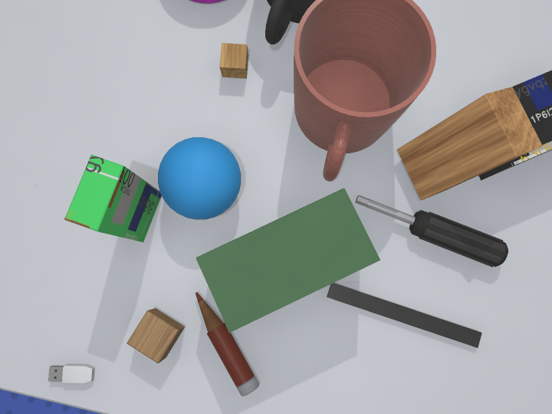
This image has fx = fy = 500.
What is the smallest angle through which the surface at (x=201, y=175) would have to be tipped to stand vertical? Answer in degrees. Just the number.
78
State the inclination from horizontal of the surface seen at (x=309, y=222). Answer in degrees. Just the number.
0
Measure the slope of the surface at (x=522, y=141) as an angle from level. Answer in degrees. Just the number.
28
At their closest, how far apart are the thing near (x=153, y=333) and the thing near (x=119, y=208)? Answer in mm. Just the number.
57
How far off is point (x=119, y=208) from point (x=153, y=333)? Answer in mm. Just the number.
109
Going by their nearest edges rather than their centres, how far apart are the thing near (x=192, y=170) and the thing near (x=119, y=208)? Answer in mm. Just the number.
5
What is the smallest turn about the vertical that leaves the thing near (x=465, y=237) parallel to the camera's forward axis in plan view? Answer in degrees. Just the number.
66
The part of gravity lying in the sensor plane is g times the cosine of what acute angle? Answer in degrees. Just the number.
82
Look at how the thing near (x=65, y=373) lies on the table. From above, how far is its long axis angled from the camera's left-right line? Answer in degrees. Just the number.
1
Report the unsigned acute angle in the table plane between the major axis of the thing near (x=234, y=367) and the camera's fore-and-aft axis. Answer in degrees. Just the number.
29
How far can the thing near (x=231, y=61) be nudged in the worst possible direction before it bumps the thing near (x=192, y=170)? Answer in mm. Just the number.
68
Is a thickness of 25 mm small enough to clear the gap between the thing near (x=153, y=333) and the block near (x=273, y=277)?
Yes.
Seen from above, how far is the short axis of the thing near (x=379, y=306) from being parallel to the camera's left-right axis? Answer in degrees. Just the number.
70
